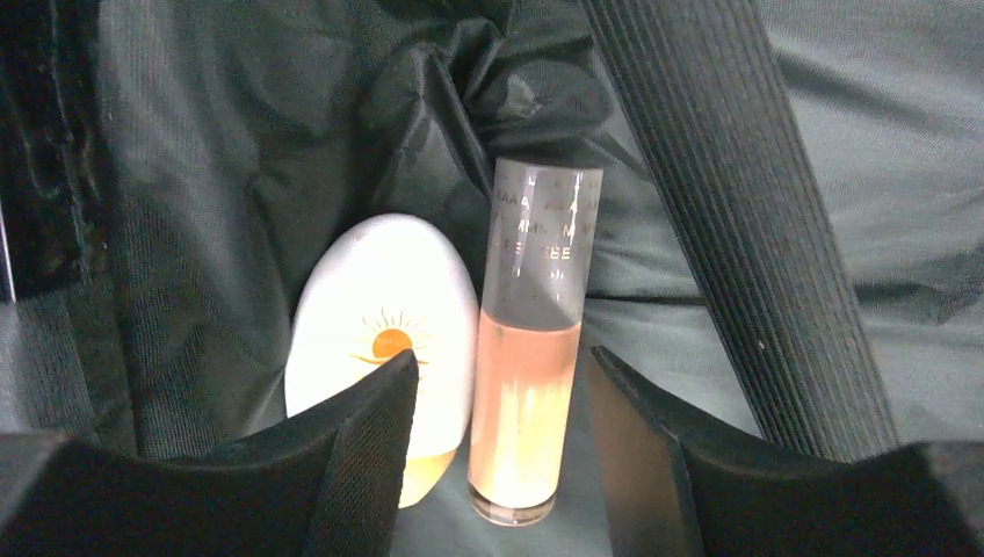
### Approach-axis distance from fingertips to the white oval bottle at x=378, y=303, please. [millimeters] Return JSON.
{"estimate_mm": 7}

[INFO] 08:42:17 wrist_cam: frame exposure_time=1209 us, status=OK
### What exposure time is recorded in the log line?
1209 us

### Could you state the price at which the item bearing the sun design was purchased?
The purchase price cannot be determined from the photograph.

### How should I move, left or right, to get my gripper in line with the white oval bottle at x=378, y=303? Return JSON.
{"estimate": "left"}

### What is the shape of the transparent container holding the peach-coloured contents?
A tall, narrow cylinder

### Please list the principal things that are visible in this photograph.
A white oval bottle, a clear tube with peach-coloured contents, dark fabric, a ribbed black strap and black gripper fingers

